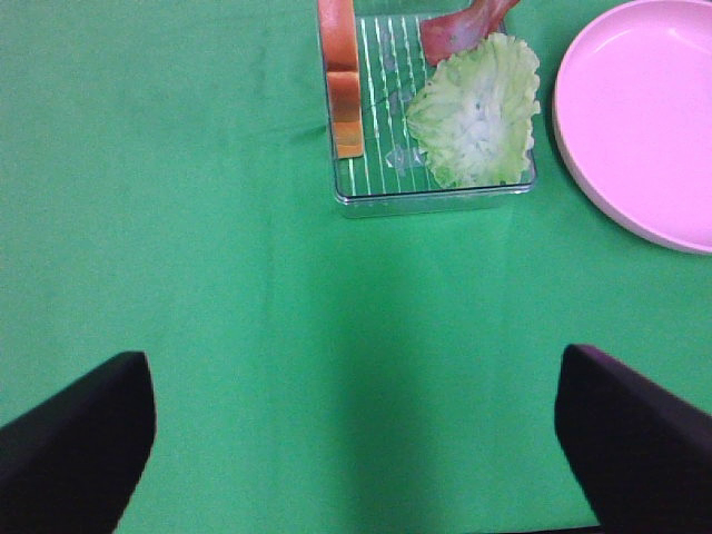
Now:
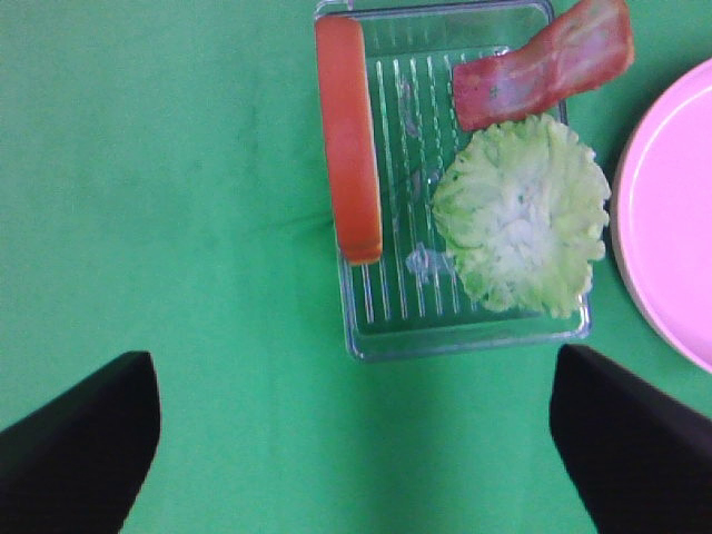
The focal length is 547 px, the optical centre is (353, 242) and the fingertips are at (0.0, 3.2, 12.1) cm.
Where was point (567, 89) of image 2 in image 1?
[504, 8]
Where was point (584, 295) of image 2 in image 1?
[528, 150]
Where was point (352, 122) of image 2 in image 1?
out of view
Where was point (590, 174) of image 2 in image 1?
[523, 56]
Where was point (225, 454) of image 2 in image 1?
[226, 306]
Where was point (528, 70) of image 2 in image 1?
[478, 16]
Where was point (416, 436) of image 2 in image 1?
[395, 295]
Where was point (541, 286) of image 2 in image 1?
[498, 169]
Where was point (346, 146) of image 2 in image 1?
out of view
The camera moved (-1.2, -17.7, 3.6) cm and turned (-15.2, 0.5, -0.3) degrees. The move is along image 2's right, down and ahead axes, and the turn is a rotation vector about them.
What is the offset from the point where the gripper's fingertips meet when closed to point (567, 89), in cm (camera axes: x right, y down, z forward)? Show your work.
In image 1: (504, 8)
Lens distortion: small
Corrected for the turn = (504, 8) rotated by (15.2, -0.5, 0.3) degrees = (526, -189)
Parallax in y = -189 - 89 = -278 px
Pixels from centre = -189 - 242 = -431 px
Depth = (focal length × move down - pixels from centre × move ahead) / parallax = (547 × (-17.7) - (-431) × 3.6) / (-278) = (-9681.9 - (-1551.6)) / (-278) = -8130.3 / (-278) = 29.2 cm
Right of the camera = (x - centre x) × depth / focal length = (567 - 353) × 29.2 / 547 = 11.4 cm
Down from the camera = (y - centre y) × depth / focal length = (89 - 242) × 29.2 / 547 = -8.2 cm
Offset = (right, down, depth) - fingertips = (11.4, -8.2, 29.2) - (0.0, 3.2, 12.1) = (11.4, -11.4, 17.1) cm
Would closing now pinch that exact spot? no
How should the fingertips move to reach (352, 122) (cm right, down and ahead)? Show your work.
In image 1: out of view, so can't triangulate
Estimated depth ≈ 21.8 cm
Right of the camera = (x - centre x) × depth / focal length = (352 - 353) × 21.8 / 547 = 0.0 cm
Down from the camera = (y - centre y) × depth / focal length = (122 - 242) × 21.8 / 547 = -4.8 cm
Offset = (right, down, depth) - fingertips = (0.0, -4.8, 21.8) - (0.0, 3.2, 12.1) = (0.0, -8.0, 9.7) cm
Would closing now pinch that exact spot? no
